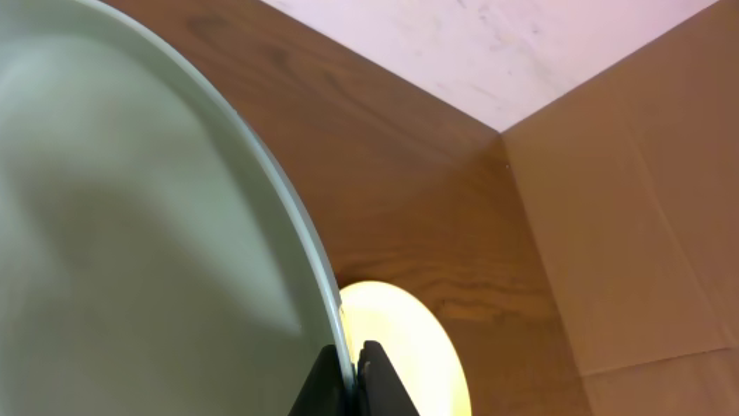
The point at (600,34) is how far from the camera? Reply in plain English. Roughly 658 millimetres from the viewpoint.
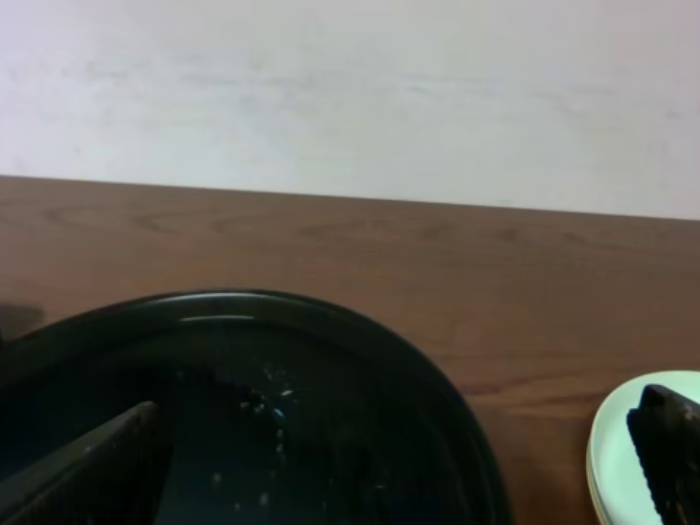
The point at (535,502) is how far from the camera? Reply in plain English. Roughly 256 millimetres from the viewpoint.
